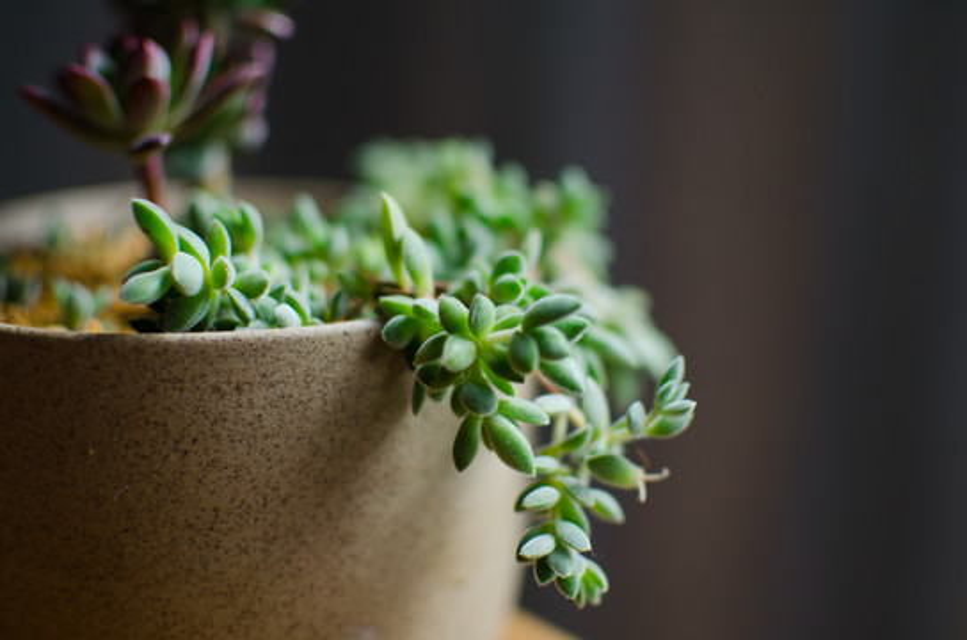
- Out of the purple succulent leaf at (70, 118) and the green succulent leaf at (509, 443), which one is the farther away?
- The purple succulent leaf
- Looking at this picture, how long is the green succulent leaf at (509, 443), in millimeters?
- Roughly 14mm
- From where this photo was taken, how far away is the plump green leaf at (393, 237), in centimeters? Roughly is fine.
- Roughly 29cm
